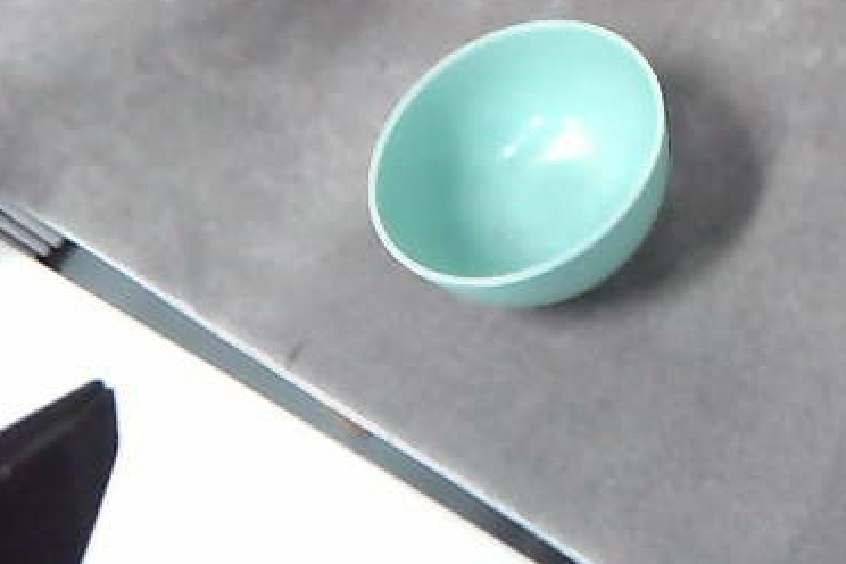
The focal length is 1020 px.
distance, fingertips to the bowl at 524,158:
32 centimeters
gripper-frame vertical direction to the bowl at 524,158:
down
